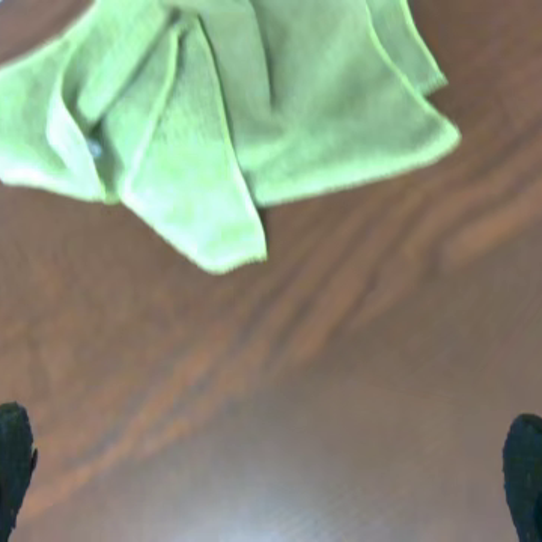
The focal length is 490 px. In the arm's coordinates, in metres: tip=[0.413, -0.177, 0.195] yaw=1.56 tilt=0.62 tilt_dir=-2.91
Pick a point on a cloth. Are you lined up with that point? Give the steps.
Cloth: at (200, 110)
Spot straight below the gripper: (322, 384)
Error right in the picture ~ -0.072 m
Error up in the picture ~ 0.165 m
Picture right, in the arm's axes = (cos(yaw), sin(yaw)) = (cos(1.56), sin(1.56)) = (0.011, 1.000)
Picture up, in the arm's axes = (-sin(yaw), cos(yaw)) = (-1.000, 0.011)
Move = error right * picture right + error up * picture up = -0.072 * (0.011, 1.000) + 0.165 * (-1.000, 0.011) = (-0.166, -0.070) m
Target = tip + move = (0.413, -0.177) + (-0.166, -0.070) = (0.247, -0.247) m
Length of the move = sqrt((-0.166)**2 + (-0.070)**2) = 0.180 m
Lined up (within 0.02 m)? 0.180 >= 0.02, so no
